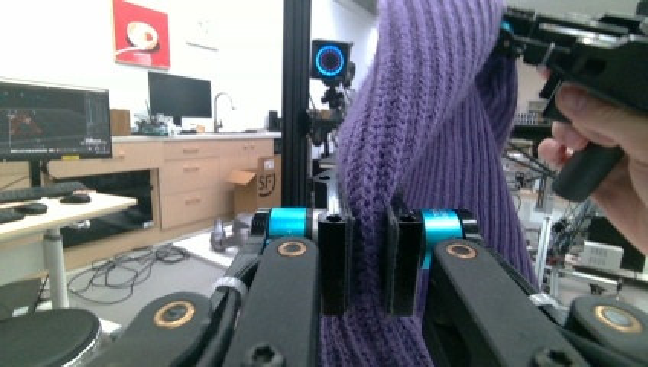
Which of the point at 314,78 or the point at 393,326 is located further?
the point at 314,78

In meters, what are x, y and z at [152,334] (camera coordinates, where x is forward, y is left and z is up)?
(0.051, 0.027, -0.023)

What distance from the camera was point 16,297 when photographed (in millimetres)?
1725

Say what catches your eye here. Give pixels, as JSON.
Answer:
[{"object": "purple knit", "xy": [427, 153]}]

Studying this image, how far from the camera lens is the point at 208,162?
2.981 m

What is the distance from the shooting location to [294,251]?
7.3 cm

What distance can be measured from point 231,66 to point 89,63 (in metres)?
1.419

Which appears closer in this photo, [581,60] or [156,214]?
[581,60]

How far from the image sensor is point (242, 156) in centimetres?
331.0

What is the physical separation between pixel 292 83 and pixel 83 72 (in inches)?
88.18

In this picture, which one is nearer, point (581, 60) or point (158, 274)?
point (581, 60)

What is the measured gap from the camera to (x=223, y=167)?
10.251 feet

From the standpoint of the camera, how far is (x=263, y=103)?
4113 millimetres

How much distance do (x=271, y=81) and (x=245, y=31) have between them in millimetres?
653

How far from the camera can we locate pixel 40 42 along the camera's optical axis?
238.5 centimetres

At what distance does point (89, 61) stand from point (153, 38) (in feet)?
2.037

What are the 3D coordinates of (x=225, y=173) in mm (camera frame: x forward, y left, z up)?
(3137, 935, 90)

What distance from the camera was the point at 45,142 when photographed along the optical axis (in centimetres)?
141.2
